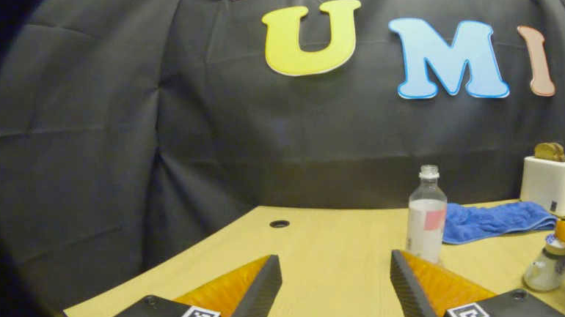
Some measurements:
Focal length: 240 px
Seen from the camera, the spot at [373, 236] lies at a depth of 0.503 meters.
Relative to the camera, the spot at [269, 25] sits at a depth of 0.716 meters.
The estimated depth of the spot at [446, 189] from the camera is 0.575 meters.
